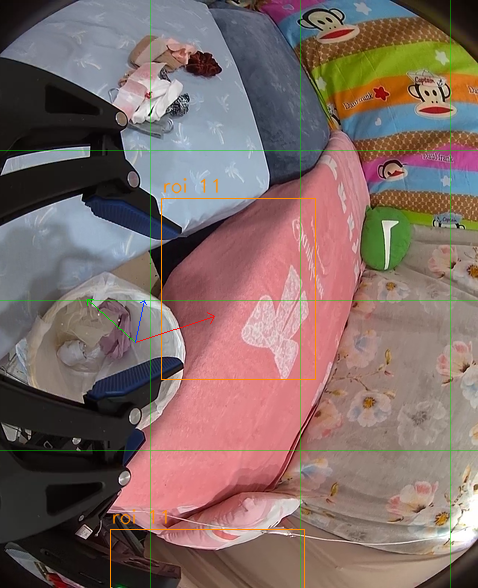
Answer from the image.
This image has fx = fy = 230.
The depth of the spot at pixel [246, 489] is 0.56m.
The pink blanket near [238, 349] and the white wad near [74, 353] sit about 0.34m from each other.
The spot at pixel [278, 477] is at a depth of 0.70m.
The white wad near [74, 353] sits 0.36m from the camera.
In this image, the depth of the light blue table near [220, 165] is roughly 0.37m.
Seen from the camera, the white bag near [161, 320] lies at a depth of 0.35m.
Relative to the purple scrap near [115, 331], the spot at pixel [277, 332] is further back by 0.11m.
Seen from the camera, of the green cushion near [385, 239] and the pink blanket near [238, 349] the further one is the green cushion.
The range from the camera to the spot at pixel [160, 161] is 0.28m.
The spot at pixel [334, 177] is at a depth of 0.66m.
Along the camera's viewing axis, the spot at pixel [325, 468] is 0.64m out.
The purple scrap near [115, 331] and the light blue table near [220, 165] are 0.39m apart.
